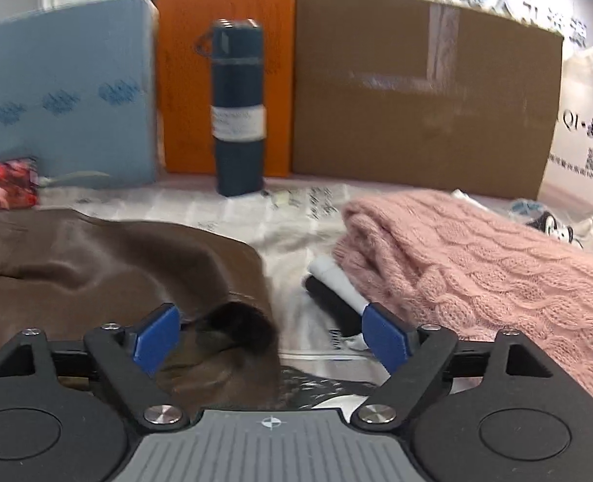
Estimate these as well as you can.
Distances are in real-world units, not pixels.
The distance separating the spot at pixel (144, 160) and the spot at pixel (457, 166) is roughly 464 millimetres.
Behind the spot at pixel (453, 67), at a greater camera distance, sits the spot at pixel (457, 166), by 70 millimetres.
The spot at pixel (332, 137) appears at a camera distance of 514 millimetres.
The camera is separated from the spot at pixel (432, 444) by 51 millimetres.
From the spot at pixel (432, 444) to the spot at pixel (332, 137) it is 499 millimetres.
